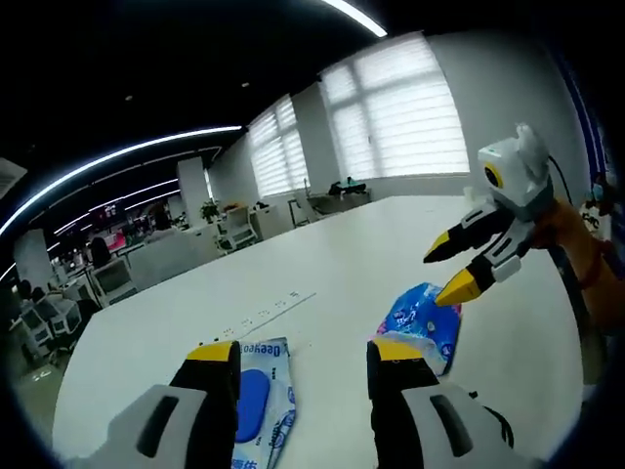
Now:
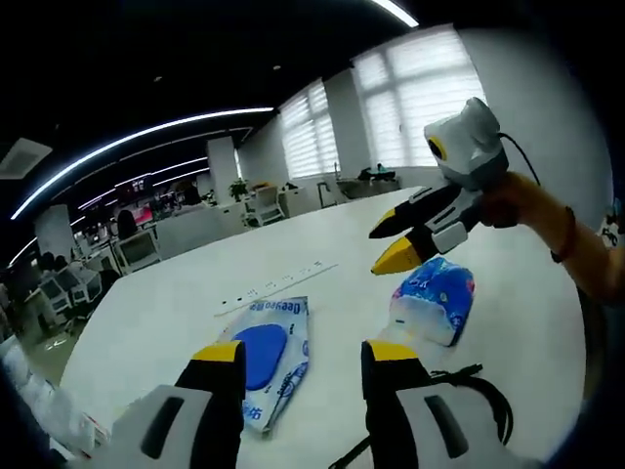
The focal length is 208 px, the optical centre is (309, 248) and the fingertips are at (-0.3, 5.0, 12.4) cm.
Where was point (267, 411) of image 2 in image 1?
[262, 464]
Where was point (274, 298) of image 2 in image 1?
[252, 339]
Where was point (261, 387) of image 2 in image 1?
[251, 438]
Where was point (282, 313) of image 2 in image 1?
[262, 356]
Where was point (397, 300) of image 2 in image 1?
[383, 335]
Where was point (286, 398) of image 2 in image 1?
[279, 448]
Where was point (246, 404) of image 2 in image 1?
[239, 456]
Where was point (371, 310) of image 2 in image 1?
[354, 347]
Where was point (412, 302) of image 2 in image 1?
[400, 336]
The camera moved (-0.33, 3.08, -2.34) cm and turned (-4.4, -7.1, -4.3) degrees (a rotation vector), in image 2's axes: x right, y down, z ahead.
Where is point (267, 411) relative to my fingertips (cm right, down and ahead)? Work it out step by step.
In image 1: (262, 464)
Lens distortion: too large to triangulate
Depth by eye ≈ 15.2 cm
Right of the camera ≈ -4.1 cm
Down from the camera ≈ 15.9 cm
From the fingertips = (right, down, depth) − fingertips = (-4.1, 15.9, 15.2) − (-0.3, 5.0, 12.4) = (-3.8, 10.9, 2.8) cm
Would closing now pinch that exact spot? no
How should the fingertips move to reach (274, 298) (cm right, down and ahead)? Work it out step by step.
In image 1: (252, 339)
Lens distortion: too large to triangulate
Depth by eye ≈ 38.0 cm
Right of the camera ≈ -6.6 cm
Down from the camera ≈ 9.5 cm
From the fingertips = (right, down, depth) − fingertips = (-6.6, 9.5, 38.0) − (-0.3, 5.0, 12.4) = (-6.3, 4.5, 25.6) cm
Would closing now pinch that exact spot? no
